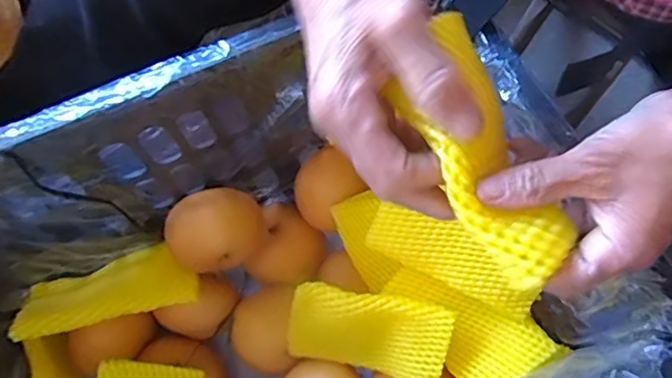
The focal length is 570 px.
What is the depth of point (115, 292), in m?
0.510
